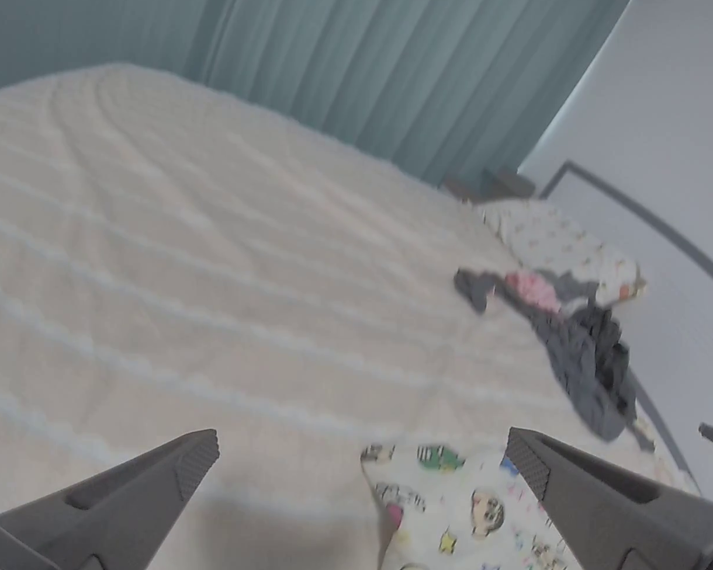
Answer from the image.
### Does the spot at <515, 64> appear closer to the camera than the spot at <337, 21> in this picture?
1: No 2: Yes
1

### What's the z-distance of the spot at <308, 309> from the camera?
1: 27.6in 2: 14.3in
2

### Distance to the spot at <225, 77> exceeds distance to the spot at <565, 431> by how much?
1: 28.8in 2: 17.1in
1

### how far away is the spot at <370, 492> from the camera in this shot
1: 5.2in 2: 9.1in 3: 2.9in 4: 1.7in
2

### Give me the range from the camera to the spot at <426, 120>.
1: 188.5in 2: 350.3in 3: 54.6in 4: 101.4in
3

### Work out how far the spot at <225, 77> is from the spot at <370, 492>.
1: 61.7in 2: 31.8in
1

